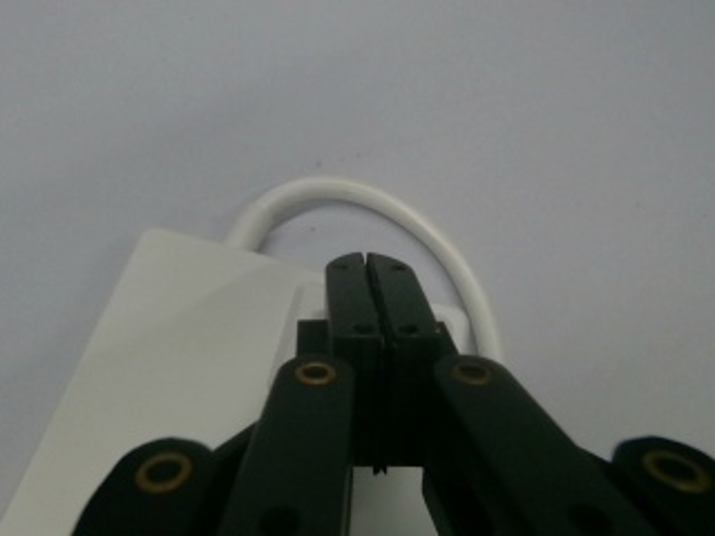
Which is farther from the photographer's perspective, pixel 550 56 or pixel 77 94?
pixel 550 56

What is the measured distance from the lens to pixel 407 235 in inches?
6.13

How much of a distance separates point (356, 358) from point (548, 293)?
0.10 m

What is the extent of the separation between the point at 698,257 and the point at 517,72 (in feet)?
0.31

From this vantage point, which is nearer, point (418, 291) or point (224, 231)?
point (418, 291)

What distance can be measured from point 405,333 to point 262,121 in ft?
0.39

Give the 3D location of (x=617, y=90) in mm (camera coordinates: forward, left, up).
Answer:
(202, -103, 71)

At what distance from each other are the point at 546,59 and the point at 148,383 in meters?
0.19

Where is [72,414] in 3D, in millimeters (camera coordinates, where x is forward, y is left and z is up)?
(97, 60, -31)

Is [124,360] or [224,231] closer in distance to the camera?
[124,360]

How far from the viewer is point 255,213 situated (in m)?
0.14

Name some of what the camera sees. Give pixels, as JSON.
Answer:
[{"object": "white cord", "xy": [434, 240]}]

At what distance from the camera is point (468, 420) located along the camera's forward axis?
64mm

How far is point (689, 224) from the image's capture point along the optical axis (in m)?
0.18

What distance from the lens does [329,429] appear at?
6.1 cm

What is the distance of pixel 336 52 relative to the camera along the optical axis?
191 millimetres

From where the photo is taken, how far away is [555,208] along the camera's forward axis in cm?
17.1

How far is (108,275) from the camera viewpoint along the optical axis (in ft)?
0.45
